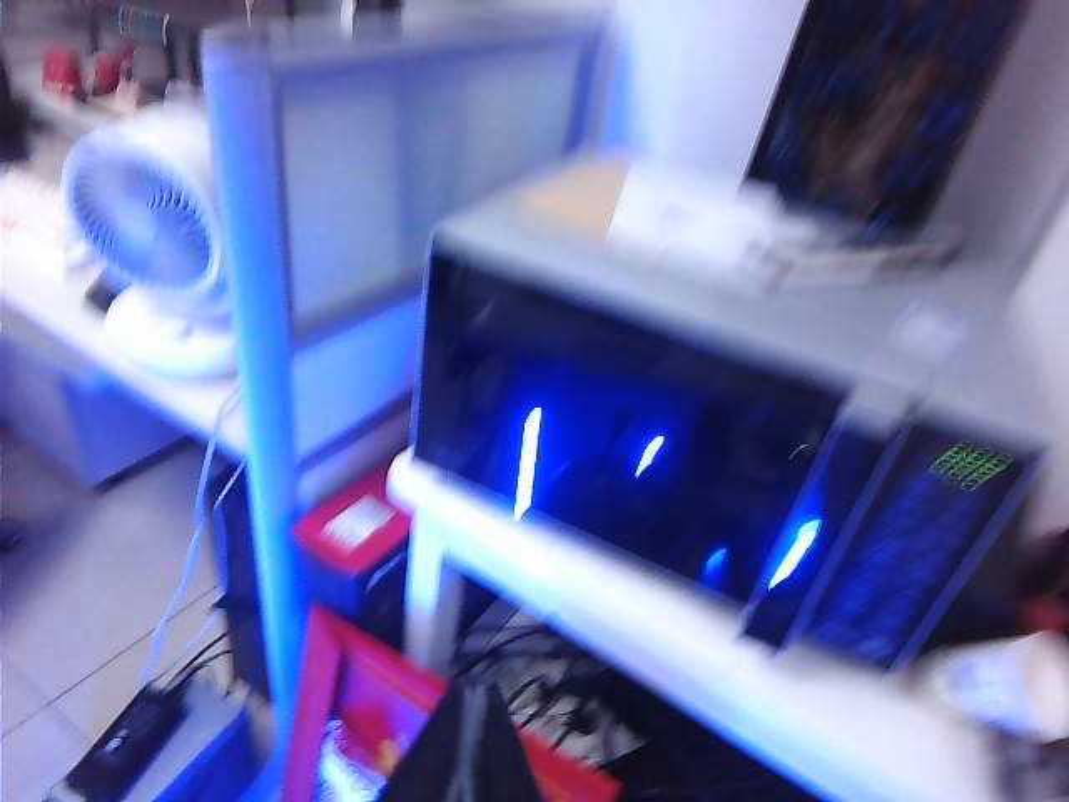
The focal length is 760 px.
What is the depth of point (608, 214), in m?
0.68
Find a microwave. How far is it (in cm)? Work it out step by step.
Position in the image: (777, 446)
Edge pixels: (423, 333), (1023, 499)
Size in pixels = √((1023 - 423)² + (499 - 333)²) = 623 px
True size ≈ 45.3 cm
Distance = focal length × true size / size in pixels = 760 × 45.3 / 623 = 55.3 cm
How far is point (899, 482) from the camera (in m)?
0.51
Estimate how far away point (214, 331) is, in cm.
94.2
